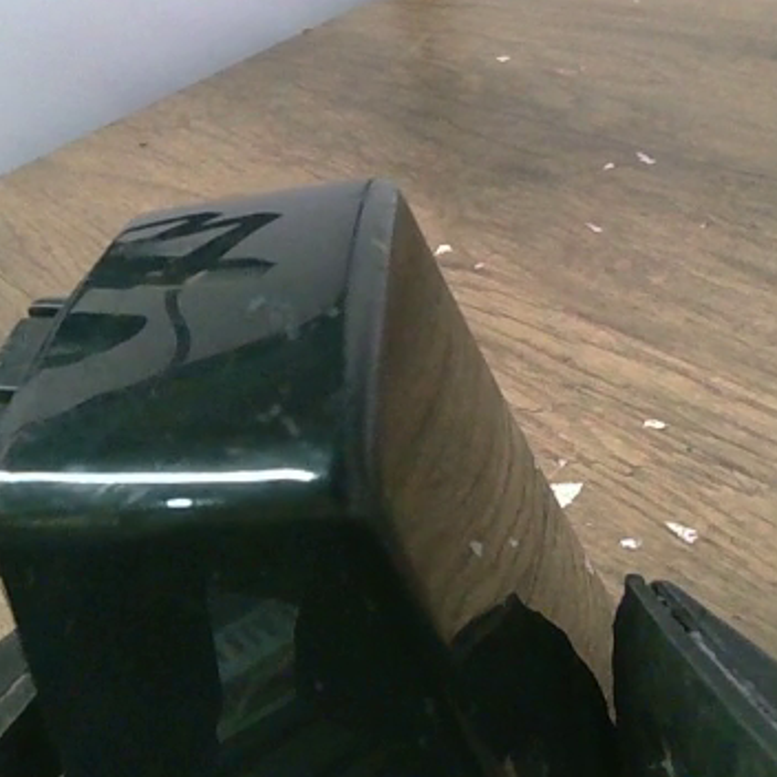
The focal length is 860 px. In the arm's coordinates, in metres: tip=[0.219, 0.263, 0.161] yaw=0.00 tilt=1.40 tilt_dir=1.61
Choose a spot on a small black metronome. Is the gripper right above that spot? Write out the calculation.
Small black metronome: at (257, 435)
Spot straight below the gripper: (376, 635)
Offset right in the image ≈ 0.002 m
Offset up in the image ≈ -0.018 m (measured parallel to the ground, though from here the point appears above the landing spot)
Image right, in the arm's axes = (cos(yaw), sin(yaw)) = (cos(0.00), sin(0.00)) = (1.000, 0.000)
Image up, in the arm's axes = (-sin(yaw), cos(yaw)) = (0.000, 1.000)
Move = offset right × image right + offset up × image up = 0.002 × (1.000, 0.000) + (-0.018) × (0.000, 1.000) = (0.002, -0.018) m
Target = tip + move = (0.219, 0.263) + (0.002, -0.018) = (0.221, 0.245) m
Distance to move = √(0.002² + (-0.018)²) = 0.018 m
Lined up (within 0.02 m)? 0.018 < 0.02, so yes
